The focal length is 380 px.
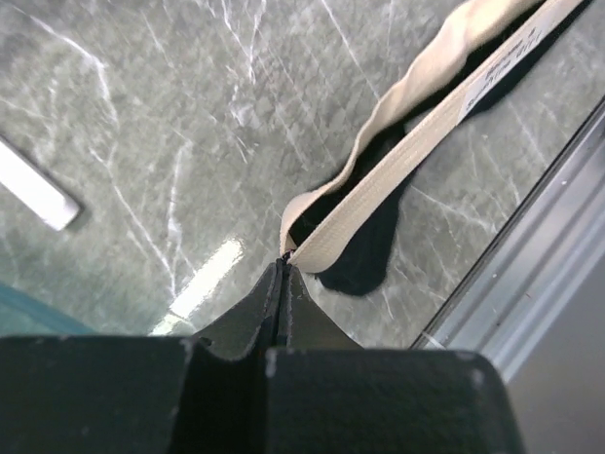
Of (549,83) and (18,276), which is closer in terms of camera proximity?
(18,276)

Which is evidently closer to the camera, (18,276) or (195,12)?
(18,276)

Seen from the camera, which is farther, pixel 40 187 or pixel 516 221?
pixel 516 221

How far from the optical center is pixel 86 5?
413 millimetres

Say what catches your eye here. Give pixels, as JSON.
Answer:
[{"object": "band", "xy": [365, 248]}]

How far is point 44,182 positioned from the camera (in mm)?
371

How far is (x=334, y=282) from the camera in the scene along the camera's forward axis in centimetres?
38.6

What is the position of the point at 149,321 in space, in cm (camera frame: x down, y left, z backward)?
(9.4, 15.3, -37.8)

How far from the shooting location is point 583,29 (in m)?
0.43

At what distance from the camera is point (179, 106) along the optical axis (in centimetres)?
40.4

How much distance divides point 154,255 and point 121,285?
0.146 ft

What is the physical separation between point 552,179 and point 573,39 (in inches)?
6.52

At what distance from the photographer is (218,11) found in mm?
418

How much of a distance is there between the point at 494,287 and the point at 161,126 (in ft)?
1.27

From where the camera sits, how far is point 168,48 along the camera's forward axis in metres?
0.41

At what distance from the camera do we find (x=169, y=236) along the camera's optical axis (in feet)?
1.27

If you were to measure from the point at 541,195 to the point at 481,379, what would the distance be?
446mm

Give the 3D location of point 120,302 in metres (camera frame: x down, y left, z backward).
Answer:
(0.076, 0.183, -0.379)
